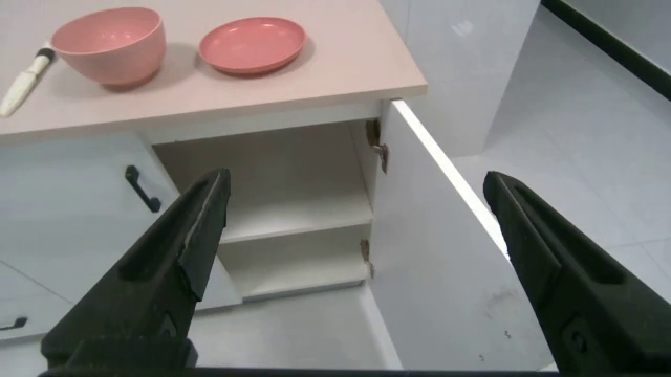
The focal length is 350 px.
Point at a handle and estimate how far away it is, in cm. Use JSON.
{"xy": [152, 202], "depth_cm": 60.0}
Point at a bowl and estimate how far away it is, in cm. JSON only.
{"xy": [112, 32], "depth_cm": 54.3}
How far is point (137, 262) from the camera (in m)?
0.082
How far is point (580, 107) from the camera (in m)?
1.748
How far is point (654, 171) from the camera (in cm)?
148.6
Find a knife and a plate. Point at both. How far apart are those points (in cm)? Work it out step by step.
Knife: at (24, 83), depth ≈ 51.7 cm
Plate: at (253, 45), depth ≈ 60.3 cm
Offset in the image plane ≈ 33.7 cm
Depth offset = 60.3 - 51.7 = 8.6 cm
Total distance = sqrt(offset in the image plane^2 + depth offset^2) = sqrt(33.7^2 + 8.6^2) = 34.8 cm
